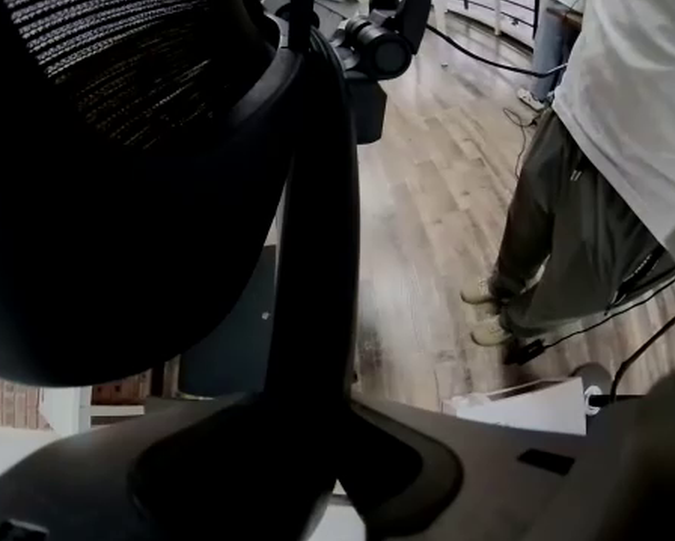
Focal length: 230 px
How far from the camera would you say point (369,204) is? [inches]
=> Point (369,204) sits about 51.5 inches away.
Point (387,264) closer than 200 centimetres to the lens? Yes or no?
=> Yes
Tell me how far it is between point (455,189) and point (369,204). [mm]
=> roughly 491 millimetres
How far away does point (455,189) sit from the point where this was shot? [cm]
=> Close to 120.4 centimetres.
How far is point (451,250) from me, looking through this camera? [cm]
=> About 107.9 centimetres.
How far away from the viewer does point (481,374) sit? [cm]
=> Estimated at 84.0 centimetres.
